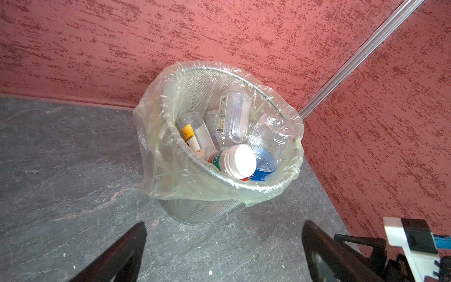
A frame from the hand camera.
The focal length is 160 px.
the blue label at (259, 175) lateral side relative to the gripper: right
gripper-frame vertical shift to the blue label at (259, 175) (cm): 8.7 down
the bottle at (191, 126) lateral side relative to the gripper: left
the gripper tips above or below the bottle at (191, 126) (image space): below
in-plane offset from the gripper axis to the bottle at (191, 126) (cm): 6.8 left / 4.8 down
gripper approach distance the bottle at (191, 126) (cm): 27.1
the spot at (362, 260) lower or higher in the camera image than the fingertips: lower
